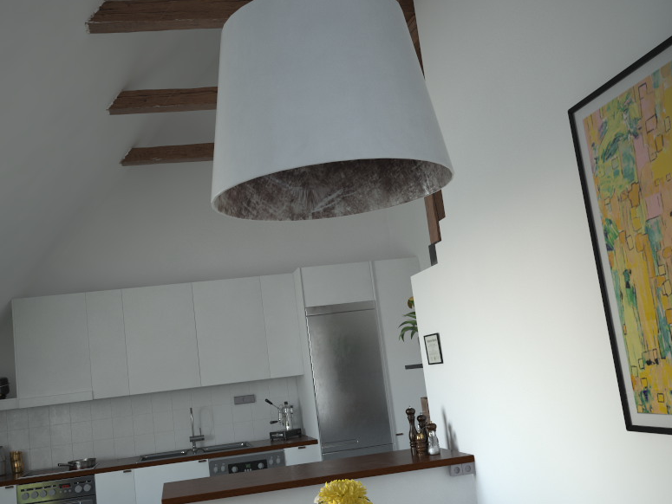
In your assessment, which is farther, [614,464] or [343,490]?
[614,464]

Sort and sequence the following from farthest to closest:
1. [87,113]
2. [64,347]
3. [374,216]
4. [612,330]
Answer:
1. [374,216]
2. [64,347]
3. [87,113]
4. [612,330]

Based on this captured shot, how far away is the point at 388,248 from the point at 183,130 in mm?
2300

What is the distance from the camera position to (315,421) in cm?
641

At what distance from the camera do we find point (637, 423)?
2.67 metres

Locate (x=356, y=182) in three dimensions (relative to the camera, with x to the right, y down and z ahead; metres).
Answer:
(0.07, -0.23, 2.54)

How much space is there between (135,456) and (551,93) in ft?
16.7

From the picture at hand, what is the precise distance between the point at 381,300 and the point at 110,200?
8.84ft

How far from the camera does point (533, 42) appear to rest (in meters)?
3.19

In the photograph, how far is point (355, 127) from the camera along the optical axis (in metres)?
1.90

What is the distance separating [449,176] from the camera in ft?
7.30

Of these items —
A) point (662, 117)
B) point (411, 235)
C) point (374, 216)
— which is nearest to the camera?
point (662, 117)

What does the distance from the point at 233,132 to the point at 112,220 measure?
5368 millimetres

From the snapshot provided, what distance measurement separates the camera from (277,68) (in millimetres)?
1972

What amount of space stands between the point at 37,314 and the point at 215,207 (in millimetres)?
4722

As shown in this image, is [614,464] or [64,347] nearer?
[614,464]

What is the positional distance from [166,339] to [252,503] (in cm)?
281

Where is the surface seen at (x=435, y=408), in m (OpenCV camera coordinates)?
(0.61, 0.97, 4.77)

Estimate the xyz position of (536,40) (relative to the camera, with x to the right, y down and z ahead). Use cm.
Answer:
(81, -86, 316)

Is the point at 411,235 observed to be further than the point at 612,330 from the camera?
Yes

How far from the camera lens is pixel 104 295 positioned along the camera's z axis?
6496 millimetres

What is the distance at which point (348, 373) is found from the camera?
6.48 m

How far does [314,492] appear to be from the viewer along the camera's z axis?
4058 mm
